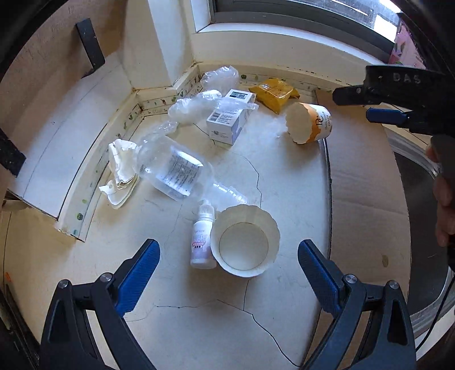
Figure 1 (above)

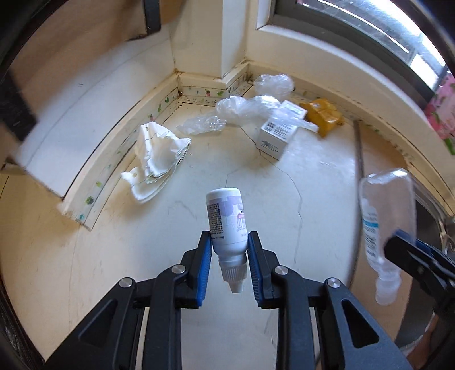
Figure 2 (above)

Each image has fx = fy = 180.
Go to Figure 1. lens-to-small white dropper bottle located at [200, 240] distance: 15 cm
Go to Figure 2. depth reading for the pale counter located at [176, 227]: 14 cm
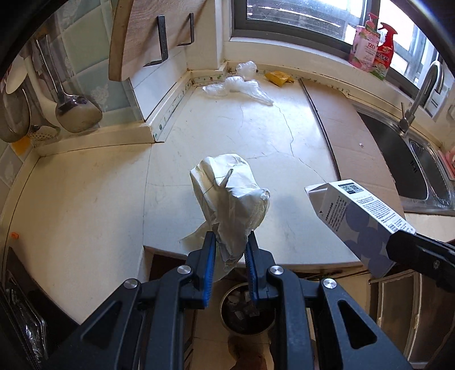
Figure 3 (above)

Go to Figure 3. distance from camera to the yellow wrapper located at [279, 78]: 40 cm
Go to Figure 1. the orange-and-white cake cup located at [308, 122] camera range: 18 cm
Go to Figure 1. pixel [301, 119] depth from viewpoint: 19 cm
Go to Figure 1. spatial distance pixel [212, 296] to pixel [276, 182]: 14 cm
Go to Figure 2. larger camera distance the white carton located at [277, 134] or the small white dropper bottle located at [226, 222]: the white carton
